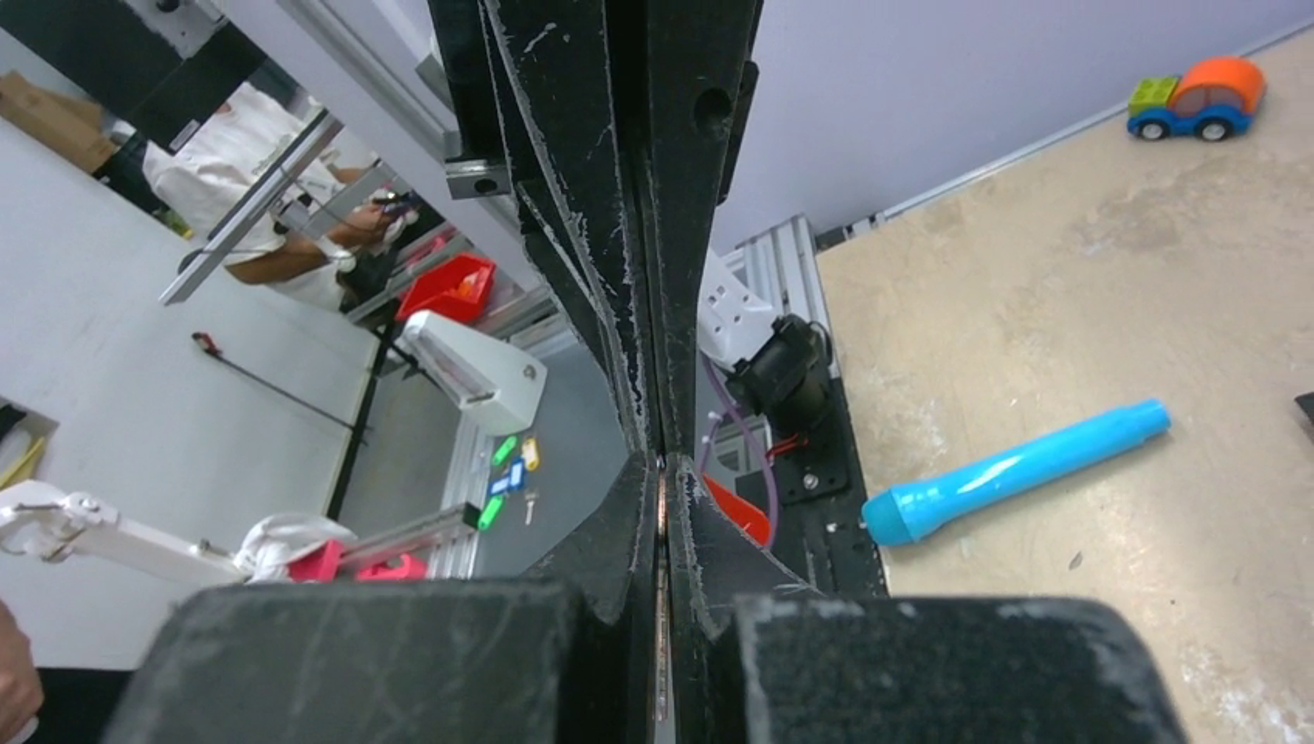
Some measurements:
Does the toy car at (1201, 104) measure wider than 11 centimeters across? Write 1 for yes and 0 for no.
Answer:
0
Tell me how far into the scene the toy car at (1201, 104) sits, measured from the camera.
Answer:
23.8 inches
